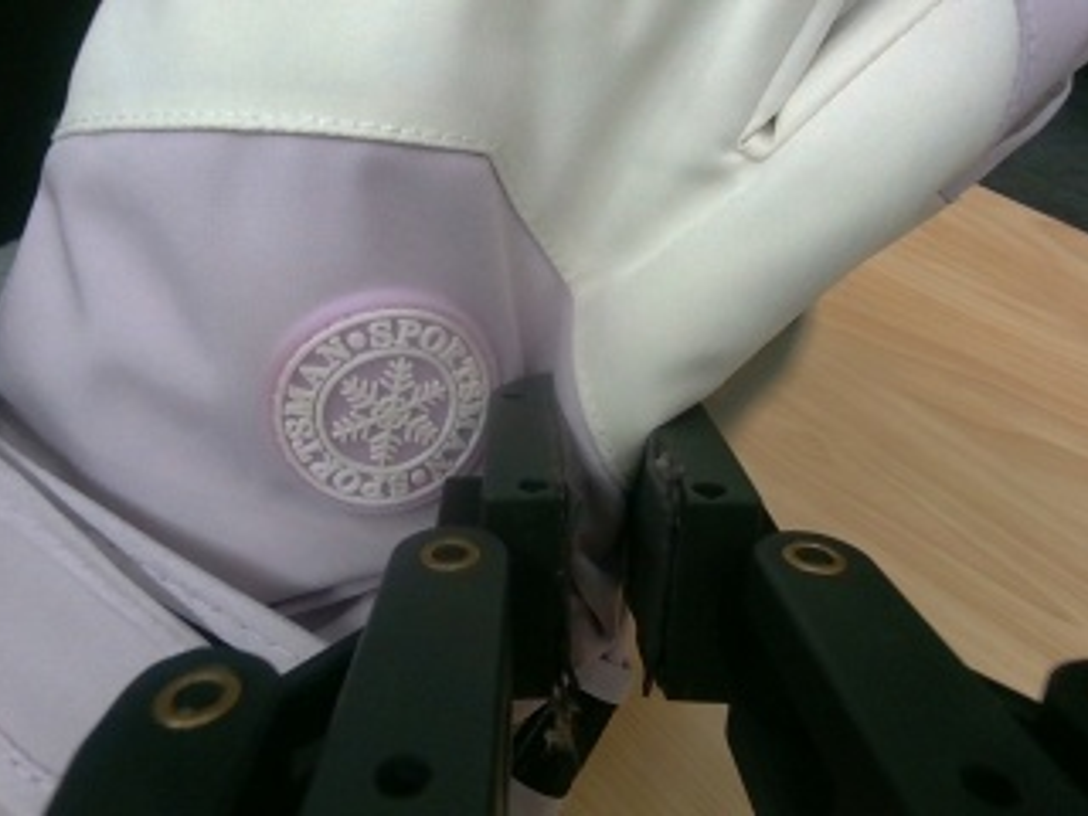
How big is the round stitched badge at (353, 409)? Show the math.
Actual size ≈ 2.5 cm
Opposite edges: (277, 409), (484, 409)
Size in pixels = 484 - 277 = 207 px
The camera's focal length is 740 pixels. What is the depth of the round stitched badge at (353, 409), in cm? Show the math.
Distance = focal length · actual size / size in pixels = 740 · 2.5 / 207 = 8.9 cm
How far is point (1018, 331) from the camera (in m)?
0.32
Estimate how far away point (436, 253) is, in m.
0.09
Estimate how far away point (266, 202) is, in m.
0.08
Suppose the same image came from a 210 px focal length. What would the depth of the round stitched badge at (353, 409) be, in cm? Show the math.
Distance = focal length · actual size / size in pixels = 210 · 2.5 / 207 = 2.5 cm
